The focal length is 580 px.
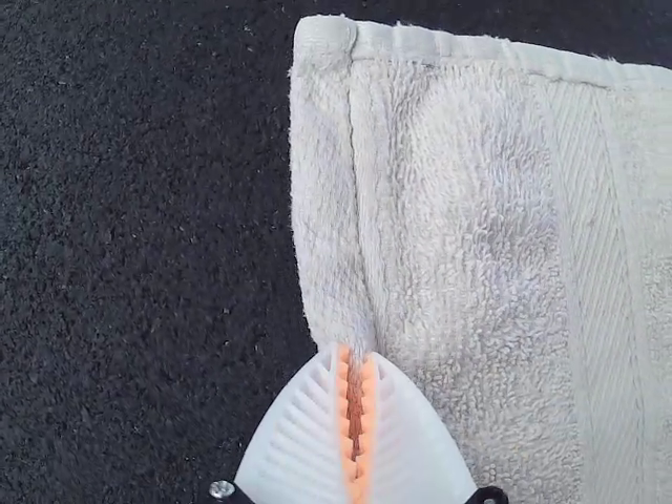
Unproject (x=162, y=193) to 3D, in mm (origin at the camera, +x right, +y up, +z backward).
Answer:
(-41, 14, -113)

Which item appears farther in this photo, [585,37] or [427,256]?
[585,37]

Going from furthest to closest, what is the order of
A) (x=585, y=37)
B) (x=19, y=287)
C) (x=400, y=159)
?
(x=585, y=37), (x=400, y=159), (x=19, y=287)

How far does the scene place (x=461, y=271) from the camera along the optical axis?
0.121m

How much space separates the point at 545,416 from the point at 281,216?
0.073 meters

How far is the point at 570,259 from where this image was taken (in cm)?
13.1

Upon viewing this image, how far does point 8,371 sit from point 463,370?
0.098 metres

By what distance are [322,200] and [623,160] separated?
0.082m

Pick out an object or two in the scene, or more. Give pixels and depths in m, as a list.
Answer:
- towel (462, 209): 0.123 m

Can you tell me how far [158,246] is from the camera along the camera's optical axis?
4.36 inches

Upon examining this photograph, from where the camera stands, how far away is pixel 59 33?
0.368 feet

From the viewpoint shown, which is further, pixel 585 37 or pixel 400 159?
pixel 585 37

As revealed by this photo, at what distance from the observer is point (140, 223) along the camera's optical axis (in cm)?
11.1

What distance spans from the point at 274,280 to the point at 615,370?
84mm

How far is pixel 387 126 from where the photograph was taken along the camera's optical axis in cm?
12.4

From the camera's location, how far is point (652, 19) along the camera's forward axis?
0.157 metres

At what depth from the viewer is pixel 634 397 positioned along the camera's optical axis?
12.8cm

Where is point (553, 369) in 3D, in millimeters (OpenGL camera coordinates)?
(44, -24, -125)
